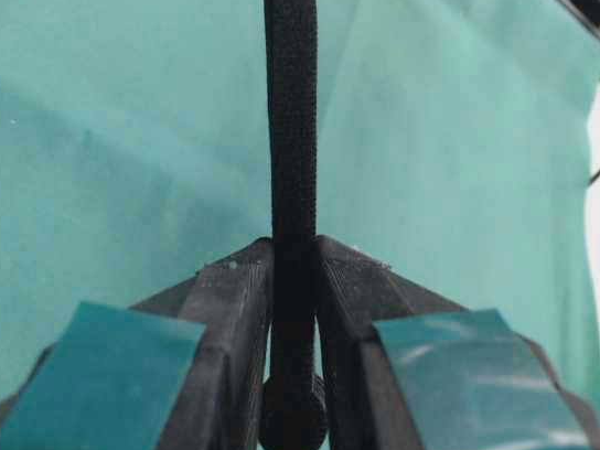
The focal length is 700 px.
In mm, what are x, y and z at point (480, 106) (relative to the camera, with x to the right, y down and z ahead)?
(149, -98, 587)

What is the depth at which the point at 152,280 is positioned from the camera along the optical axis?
33.9 centimetres

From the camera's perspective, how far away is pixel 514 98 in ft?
2.053

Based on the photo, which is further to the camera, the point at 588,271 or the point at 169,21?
the point at 588,271

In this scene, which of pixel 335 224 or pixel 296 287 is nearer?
pixel 296 287

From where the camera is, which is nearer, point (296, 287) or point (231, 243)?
point (296, 287)

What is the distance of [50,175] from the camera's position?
0.327m

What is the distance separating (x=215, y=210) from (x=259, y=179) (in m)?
0.042

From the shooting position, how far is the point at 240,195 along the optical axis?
1.298 feet

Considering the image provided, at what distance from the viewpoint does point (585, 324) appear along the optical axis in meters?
0.550

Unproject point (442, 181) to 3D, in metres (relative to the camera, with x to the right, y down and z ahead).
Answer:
(0.104, -0.032, 0.516)

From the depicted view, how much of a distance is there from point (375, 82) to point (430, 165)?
74 millimetres

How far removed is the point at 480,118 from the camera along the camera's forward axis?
0.580m

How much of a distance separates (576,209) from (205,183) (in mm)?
370

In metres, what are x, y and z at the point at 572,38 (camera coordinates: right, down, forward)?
(0.276, -0.189, 0.718)

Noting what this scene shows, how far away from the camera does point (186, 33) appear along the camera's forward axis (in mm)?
422

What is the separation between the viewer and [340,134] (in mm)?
473

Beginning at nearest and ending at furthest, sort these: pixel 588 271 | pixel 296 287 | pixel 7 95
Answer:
1. pixel 296 287
2. pixel 7 95
3. pixel 588 271

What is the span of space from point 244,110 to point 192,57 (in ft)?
0.144

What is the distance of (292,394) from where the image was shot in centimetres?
15.9

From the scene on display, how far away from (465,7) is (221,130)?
31.4cm

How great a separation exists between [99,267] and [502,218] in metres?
0.330

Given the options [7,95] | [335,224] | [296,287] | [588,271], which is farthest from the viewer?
[588,271]
